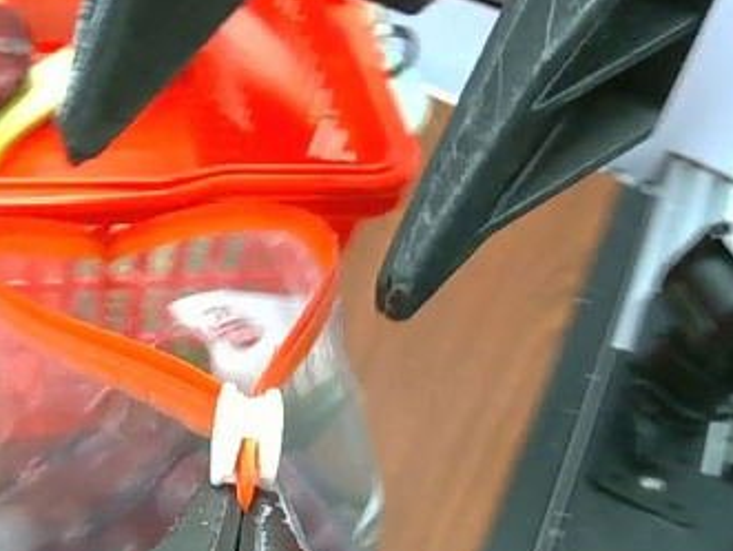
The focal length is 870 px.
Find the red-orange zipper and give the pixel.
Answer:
(102,350)

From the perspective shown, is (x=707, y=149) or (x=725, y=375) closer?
(x=725, y=375)

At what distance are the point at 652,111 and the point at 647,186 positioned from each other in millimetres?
673

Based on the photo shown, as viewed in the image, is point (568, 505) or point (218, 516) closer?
point (218, 516)

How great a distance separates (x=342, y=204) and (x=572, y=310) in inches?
14.61

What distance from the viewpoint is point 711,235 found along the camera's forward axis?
21.33 inches

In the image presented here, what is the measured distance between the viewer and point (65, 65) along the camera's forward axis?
65.8cm

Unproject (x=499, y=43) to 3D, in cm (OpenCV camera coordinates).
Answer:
(2.0, -3.5, 13.7)

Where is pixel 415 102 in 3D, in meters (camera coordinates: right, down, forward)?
(0.041, -0.150, 0.777)

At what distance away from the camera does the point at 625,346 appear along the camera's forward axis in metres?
0.66

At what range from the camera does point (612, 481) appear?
1.873 feet

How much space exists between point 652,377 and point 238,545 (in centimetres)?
55.2

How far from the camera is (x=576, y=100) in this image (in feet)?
0.58

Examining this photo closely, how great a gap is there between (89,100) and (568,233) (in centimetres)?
62.1

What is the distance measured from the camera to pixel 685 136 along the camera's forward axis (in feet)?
2.71

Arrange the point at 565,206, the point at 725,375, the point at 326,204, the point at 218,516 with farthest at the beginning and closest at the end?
1. the point at 565,206
2. the point at 725,375
3. the point at 326,204
4. the point at 218,516

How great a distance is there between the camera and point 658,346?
0.61 meters

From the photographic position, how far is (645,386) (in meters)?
0.62

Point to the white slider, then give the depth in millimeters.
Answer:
(240, 437), 131 millimeters
